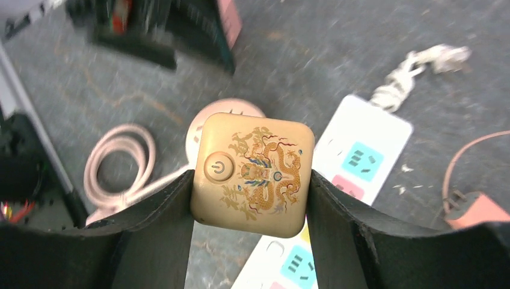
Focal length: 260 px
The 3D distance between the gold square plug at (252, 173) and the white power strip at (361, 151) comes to 18.9 centimetres.
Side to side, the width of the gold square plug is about 5.4 centimetres.
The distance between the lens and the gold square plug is 12.0 centimetres.
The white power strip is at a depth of 27.2 centimetres.
